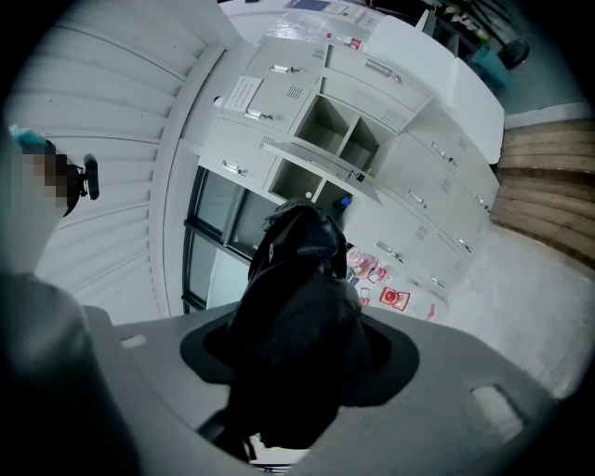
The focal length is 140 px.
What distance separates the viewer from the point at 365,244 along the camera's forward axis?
2.102 feet

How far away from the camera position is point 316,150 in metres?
0.551

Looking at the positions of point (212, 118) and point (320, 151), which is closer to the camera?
point (320, 151)

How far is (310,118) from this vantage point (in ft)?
1.990

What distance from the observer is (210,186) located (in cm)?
152.8

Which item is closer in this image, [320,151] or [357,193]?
[357,193]

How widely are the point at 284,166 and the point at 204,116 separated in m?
1.206

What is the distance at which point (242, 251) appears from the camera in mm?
1606

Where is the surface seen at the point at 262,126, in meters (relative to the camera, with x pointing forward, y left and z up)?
(0.551, 0.167, 0.501)

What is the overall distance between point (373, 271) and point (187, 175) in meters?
2.208

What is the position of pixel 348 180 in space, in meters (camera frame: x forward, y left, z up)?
(0.398, -0.150, 0.163)

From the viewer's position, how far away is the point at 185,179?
133.0 cm

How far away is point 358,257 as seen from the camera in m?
1.142

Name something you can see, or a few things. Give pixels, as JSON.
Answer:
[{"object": "umbrella", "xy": [298, 306]}]

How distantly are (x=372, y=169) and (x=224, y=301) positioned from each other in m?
2.598

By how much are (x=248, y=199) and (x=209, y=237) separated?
2.263ft

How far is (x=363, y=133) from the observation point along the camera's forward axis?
25.59 inches

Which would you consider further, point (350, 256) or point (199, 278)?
point (199, 278)
